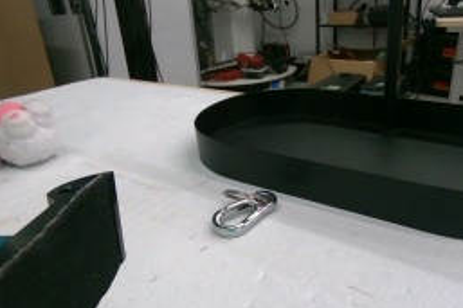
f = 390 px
A straight line from the tray at (386, 179) to the clip at (244, 209) would be 9cm long.
A gripper closing on the clip at (244, 209) needs an opening of about 3cm.
The distance between the lens and the clip at (244, 209) is 25cm.
